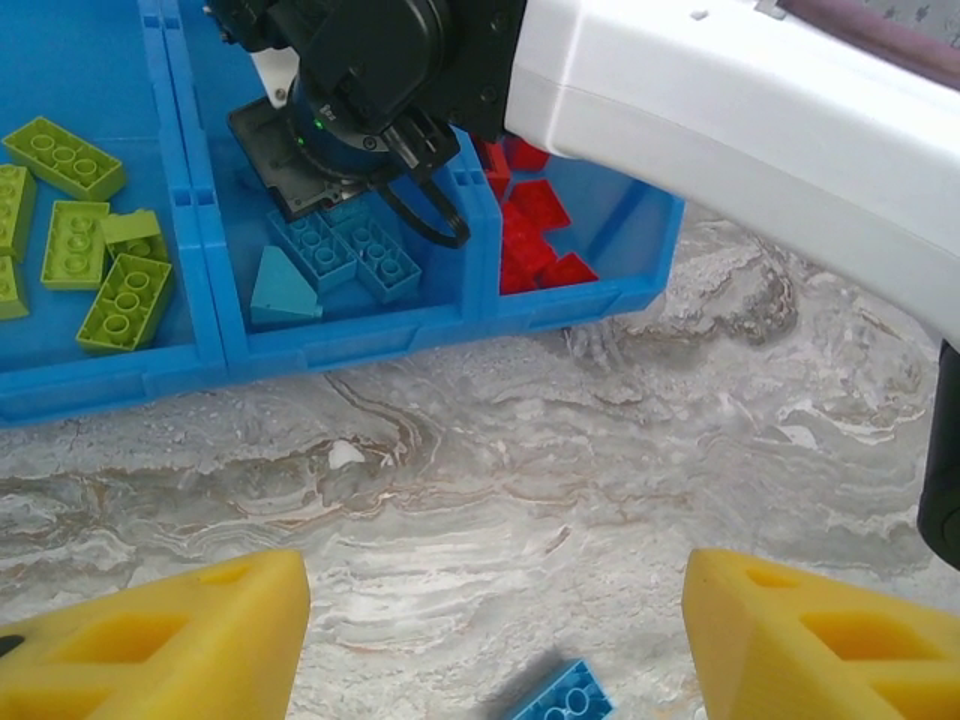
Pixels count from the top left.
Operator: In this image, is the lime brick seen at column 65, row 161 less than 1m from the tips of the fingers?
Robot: yes
